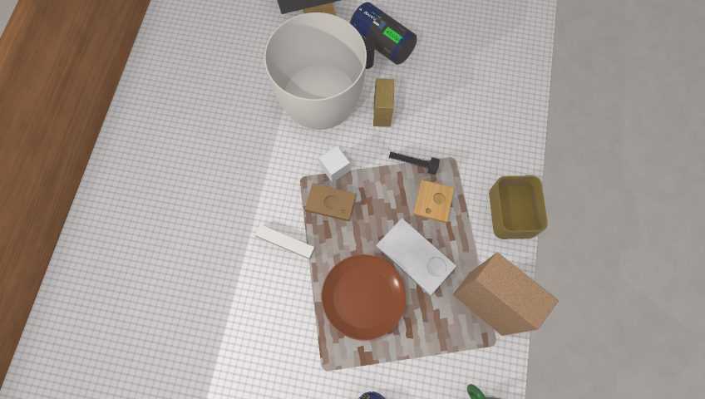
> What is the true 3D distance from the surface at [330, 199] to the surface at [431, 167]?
Approx. 18.9 centimeters.
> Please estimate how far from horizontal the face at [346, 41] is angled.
Approx. 87°.
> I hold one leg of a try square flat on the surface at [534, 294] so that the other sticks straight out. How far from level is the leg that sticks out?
Approx. 90°.
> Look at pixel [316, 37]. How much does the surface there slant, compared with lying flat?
Approx. 85°.
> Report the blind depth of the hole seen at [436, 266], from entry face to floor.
Approx. 0.4 centimeters.
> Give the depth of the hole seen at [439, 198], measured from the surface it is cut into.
Approx. 0.6 centimeters.
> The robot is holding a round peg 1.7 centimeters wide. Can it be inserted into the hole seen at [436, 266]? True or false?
True.
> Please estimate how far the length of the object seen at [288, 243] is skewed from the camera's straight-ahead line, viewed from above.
Approx. 68°.
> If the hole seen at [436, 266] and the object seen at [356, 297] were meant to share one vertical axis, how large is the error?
Approx. 13.5 centimeters.
